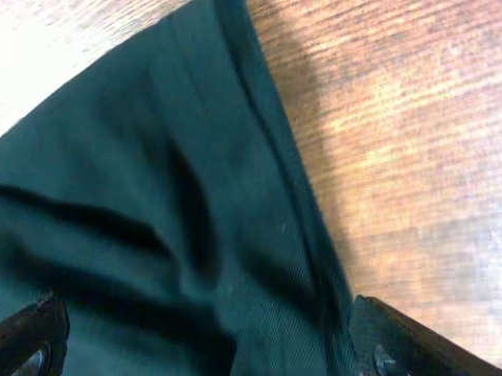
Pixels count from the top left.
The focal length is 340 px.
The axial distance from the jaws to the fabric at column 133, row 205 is 5.1cm.
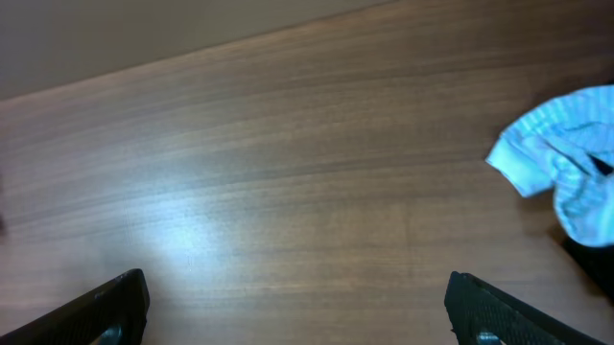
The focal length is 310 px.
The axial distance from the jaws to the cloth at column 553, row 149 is 23.5cm.
